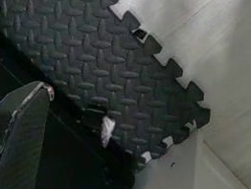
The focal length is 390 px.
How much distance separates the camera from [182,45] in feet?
2.006

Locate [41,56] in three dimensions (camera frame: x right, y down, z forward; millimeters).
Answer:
(-137, -62, 644)

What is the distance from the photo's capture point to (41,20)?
0.618 metres

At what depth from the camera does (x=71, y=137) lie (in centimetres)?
62.0

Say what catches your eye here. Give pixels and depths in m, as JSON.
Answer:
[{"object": "dark interlocking foam mat", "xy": [52, 29], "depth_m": 0.620}]

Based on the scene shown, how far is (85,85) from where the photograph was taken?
2.138ft

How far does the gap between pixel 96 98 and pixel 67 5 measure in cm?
16.1

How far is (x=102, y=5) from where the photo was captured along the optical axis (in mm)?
597

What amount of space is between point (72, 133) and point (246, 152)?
0.288 metres

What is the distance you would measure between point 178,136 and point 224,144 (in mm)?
78

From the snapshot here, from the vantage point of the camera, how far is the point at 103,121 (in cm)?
67.3

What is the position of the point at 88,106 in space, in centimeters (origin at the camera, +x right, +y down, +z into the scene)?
(-6.2, 2.0, 66.8)

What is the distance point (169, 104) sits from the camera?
2.152ft

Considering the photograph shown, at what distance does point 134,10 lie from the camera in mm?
602

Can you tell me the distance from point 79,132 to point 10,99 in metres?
0.556
